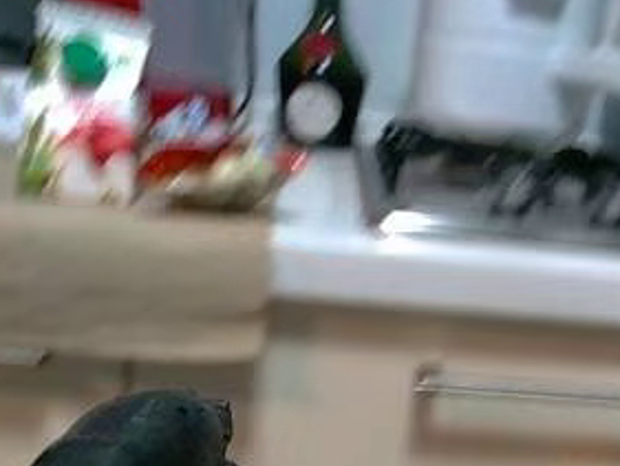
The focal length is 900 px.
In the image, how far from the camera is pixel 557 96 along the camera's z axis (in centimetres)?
85.9

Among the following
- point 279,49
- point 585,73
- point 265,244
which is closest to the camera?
point 265,244

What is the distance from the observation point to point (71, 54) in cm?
59.7

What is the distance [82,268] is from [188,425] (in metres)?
0.481

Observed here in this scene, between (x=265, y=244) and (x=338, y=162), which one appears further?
(x=338, y=162)

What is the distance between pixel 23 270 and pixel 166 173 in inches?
3.96

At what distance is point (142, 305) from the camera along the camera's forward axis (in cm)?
55.8

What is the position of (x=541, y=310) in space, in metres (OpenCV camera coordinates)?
(0.150, 0.050, 0.564)

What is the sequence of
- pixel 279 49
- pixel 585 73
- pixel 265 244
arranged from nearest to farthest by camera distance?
1. pixel 265 244
2. pixel 585 73
3. pixel 279 49

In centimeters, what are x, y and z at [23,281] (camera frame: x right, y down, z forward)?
(-16.6, 3.1, 55.9)

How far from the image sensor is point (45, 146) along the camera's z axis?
23.41 inches

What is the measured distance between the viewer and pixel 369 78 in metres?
1.090

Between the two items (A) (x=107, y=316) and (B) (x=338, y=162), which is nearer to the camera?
(A) (x=107, y=316)

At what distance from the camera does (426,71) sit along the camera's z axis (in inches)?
35.66

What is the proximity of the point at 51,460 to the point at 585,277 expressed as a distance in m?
0.523

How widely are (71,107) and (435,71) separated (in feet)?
1.345

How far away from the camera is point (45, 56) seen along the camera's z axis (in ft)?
1.971

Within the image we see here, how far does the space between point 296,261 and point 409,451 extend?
6.23 inches

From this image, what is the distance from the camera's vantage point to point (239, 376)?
59.0 centimetres

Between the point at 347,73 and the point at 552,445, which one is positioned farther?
the point at 347,73

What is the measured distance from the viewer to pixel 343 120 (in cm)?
99.7

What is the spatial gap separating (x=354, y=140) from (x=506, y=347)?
1.585 feet

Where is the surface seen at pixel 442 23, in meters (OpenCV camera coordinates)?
(0.131, -0.204, 0.885)
